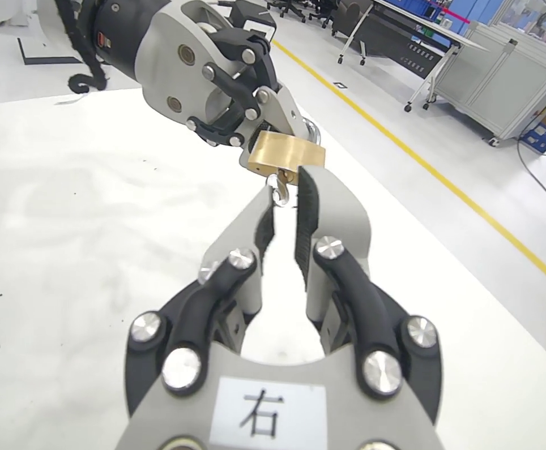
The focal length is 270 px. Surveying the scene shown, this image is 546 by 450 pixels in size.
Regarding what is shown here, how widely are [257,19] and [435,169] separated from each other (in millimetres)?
2172

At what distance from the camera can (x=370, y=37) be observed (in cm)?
287.9

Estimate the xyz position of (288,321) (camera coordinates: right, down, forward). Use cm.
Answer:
(1.8, 10.1, 30.1)

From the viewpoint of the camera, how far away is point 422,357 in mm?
69

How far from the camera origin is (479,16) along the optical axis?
4.820 meters

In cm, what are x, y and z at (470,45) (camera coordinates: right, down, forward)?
(182.8, -163.0, 216.2)

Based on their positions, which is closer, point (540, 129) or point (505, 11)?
point (505, 11)

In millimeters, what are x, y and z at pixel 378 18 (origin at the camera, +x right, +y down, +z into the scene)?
(1222, -2352, 2719)

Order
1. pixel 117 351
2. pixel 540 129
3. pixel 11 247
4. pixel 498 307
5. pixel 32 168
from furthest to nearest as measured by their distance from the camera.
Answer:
pixel 540 129 → pixel 498 307 → pixel 32 168 → pixel 11 247 → pixel 117 351

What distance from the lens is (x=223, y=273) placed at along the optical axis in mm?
86

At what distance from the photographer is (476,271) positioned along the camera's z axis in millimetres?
1399

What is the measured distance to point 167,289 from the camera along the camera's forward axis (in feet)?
0.963

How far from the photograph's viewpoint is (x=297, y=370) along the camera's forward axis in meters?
0.067

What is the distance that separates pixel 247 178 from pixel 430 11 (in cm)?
323.3

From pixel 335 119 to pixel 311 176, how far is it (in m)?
2.204

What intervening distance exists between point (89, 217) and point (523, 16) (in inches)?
146.91

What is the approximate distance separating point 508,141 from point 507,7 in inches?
53.05

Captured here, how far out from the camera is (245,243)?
9.4 cm

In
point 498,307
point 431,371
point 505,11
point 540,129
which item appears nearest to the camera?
point 431,371

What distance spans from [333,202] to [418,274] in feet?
1.093

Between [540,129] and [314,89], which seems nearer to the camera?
[314,89]

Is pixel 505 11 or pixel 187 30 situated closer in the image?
pixel 187 30

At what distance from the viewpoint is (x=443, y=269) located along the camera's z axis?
0.392 metres
